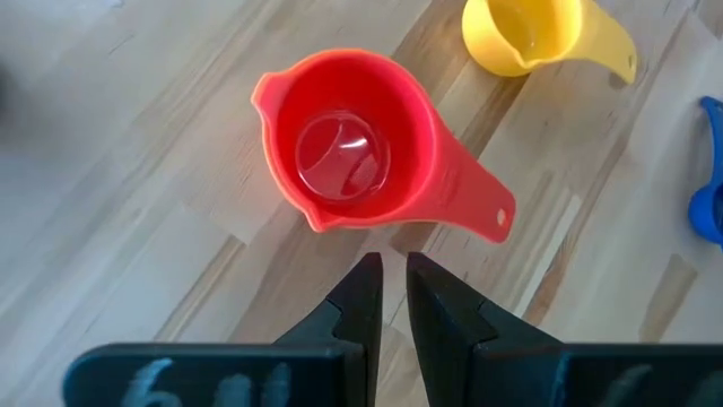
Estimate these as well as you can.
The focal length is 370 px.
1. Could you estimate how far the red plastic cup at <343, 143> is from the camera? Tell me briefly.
Roughly 0.215 metres.
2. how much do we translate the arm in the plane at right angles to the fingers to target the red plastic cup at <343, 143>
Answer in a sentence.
You'd go 0.022 metres left and 0.017 metres up.
